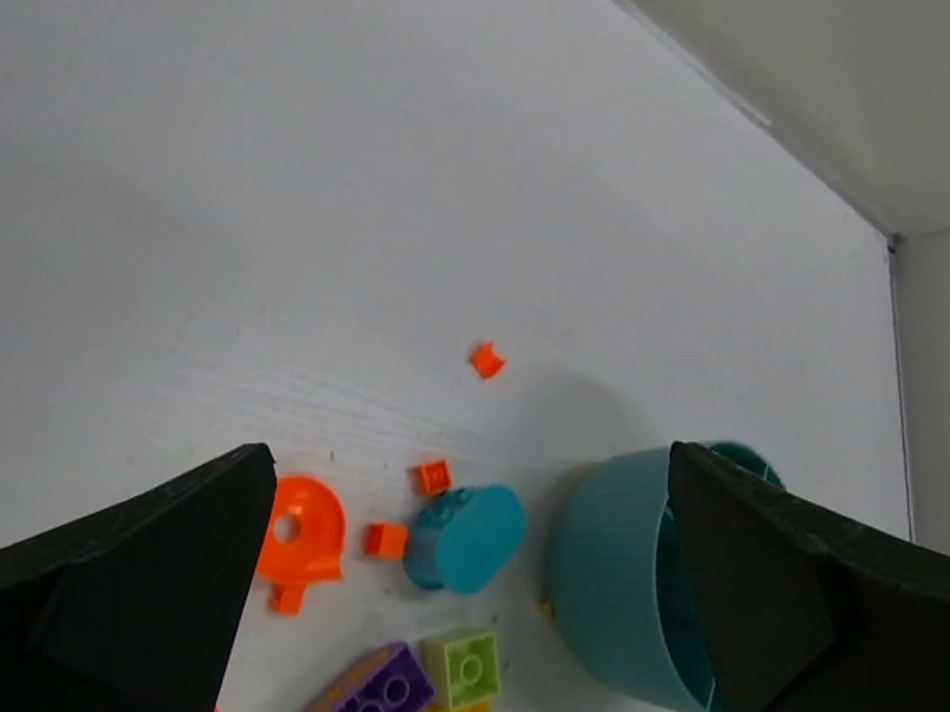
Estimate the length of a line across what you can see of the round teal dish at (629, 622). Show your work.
True size ≈ 12.9 cm
Opposite edges: (597, 467), (646, 701)
Size in the image = √((646 − 597)² + (701 − 467)²) = 239 px
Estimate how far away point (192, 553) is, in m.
0.11
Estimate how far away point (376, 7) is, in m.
0.40
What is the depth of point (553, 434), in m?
0.42
